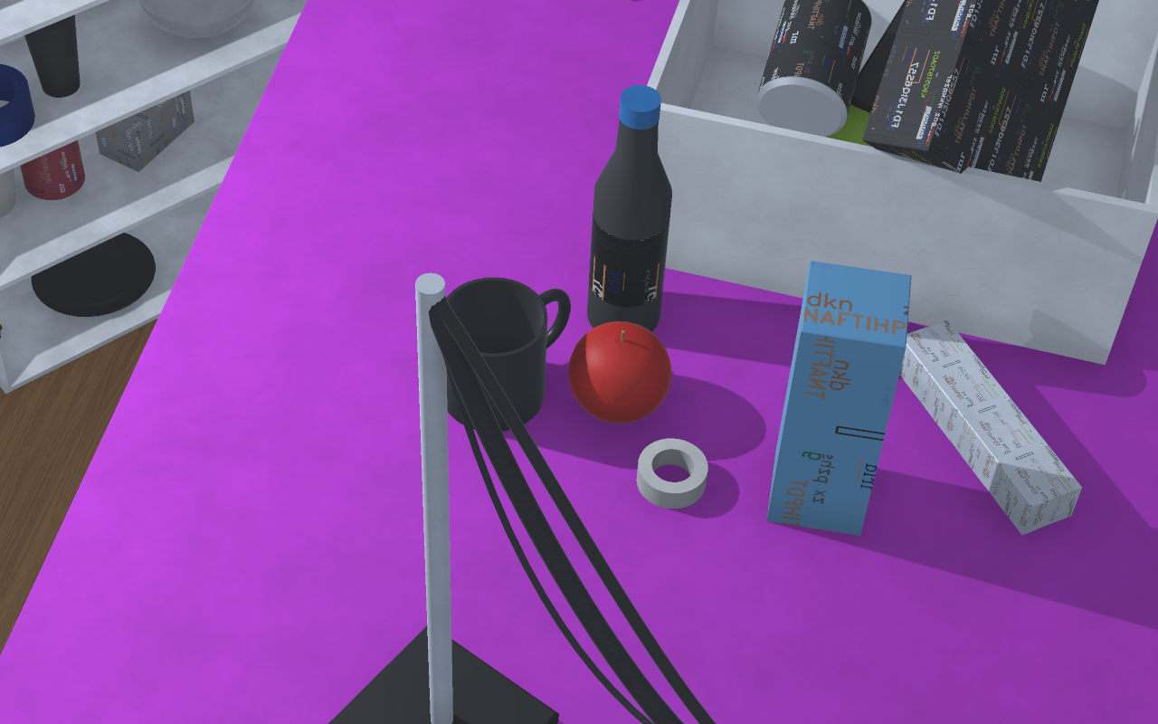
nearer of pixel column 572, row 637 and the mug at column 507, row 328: pixel column 572, row 637
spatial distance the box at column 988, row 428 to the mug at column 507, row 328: 0.38 m
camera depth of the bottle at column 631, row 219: 1.49 m
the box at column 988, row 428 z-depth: 1.50 m
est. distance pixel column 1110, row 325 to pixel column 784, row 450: 0.33 m
